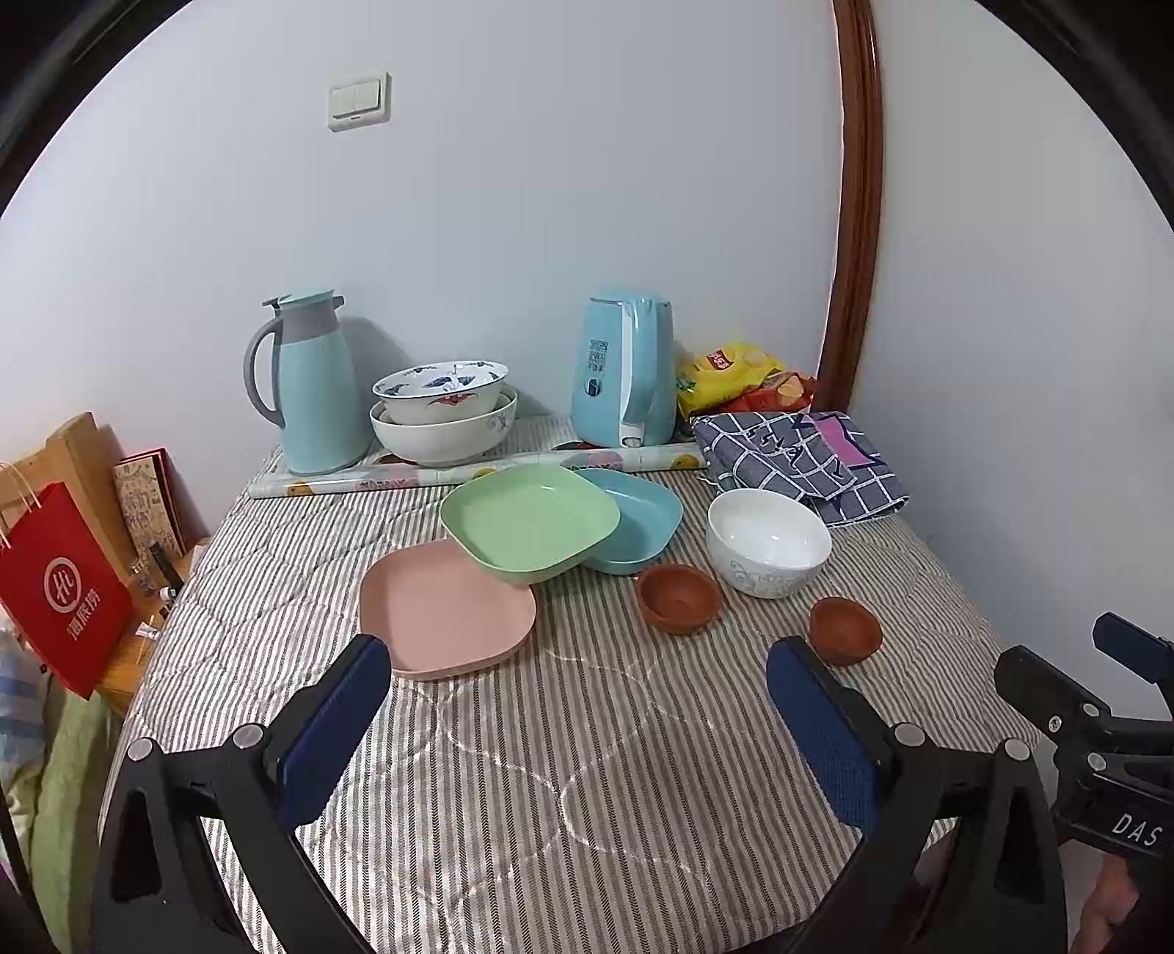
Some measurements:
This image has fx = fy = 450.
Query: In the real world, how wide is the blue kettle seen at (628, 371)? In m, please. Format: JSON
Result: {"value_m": 0.133}
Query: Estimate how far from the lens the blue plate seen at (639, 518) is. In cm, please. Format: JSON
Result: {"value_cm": 48.3}
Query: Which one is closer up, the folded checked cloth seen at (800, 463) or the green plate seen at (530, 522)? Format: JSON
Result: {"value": "green plate"}
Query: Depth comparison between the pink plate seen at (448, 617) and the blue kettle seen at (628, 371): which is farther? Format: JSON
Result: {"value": "blue kettle"}
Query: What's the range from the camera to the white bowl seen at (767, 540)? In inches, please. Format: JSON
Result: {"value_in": 17.1}
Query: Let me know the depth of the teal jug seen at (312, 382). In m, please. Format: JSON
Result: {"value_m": 0.484}
